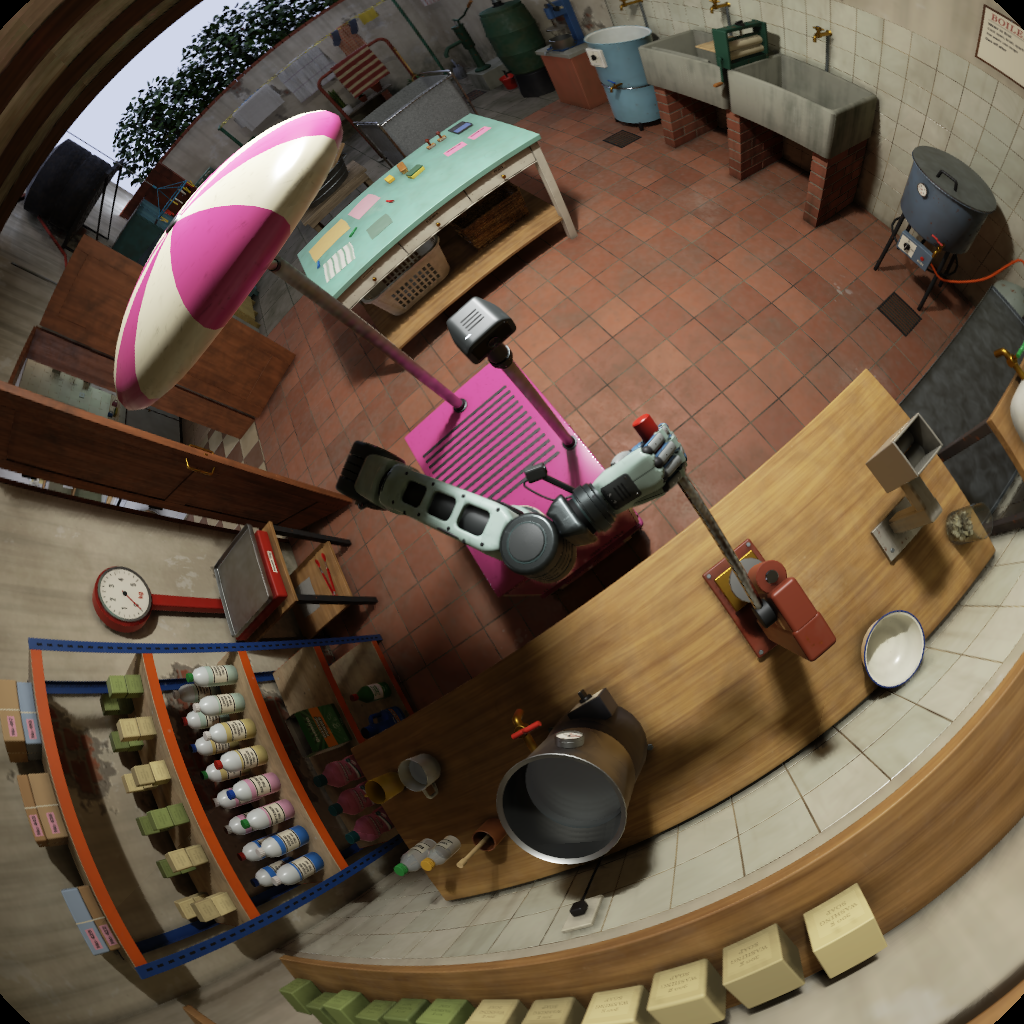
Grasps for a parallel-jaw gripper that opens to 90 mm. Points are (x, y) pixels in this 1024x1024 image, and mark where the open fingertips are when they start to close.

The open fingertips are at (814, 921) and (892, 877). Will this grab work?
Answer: No

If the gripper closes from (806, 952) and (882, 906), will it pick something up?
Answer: Yes

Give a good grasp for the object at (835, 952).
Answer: [[807, 952], [882, 909]]

